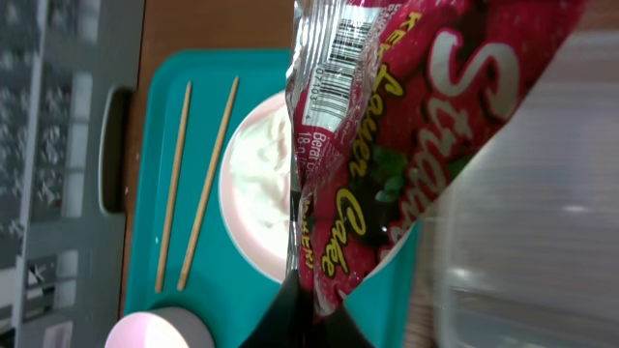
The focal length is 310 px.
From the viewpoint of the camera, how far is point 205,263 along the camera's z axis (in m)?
0.34

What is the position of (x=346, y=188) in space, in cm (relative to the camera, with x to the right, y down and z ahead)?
(0.9, 0.4, 6.9)

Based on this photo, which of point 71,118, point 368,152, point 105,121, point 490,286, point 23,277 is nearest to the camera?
point 368,152

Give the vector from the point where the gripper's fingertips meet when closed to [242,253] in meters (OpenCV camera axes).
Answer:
(-0.062, 0.043, 0.208)

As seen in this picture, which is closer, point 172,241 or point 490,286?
point 490,286

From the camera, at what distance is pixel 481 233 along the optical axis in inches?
10.00

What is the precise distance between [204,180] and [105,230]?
13.6 centimetres

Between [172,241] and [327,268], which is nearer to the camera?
[327,268]

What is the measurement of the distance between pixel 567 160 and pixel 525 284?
101mm

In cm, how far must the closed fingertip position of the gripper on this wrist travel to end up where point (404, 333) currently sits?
22.1

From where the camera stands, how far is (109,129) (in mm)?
360

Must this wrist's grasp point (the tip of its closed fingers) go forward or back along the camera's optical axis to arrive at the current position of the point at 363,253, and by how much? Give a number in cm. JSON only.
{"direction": "back", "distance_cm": 2.8}

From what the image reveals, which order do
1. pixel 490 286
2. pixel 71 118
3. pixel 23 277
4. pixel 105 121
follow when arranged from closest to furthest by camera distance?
pixel 490 286 → pixel 23 277 → pixel 71 118 → pixel 105 121

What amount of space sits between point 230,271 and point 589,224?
1.031 feet

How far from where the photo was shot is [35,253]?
296 mm

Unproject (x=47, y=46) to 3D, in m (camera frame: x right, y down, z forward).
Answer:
(-0.247, -0.120, 0.296)

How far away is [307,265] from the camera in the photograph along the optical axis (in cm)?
7.6

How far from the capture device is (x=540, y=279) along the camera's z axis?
241mm

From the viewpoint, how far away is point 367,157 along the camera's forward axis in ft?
0.21

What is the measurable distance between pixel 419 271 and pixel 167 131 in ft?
0.99

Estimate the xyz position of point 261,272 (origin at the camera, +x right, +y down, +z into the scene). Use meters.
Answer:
(-0.043, 0.094, 0.296)

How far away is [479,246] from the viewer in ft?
0.83

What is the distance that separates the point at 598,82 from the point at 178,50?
1.293ft

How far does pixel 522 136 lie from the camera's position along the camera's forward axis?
244 mm

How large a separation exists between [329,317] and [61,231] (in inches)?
14.18

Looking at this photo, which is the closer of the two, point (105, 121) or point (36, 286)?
point (36, 286)

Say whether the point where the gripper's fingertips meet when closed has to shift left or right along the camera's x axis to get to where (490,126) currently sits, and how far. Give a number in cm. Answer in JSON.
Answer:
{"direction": "right", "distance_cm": 3.1}
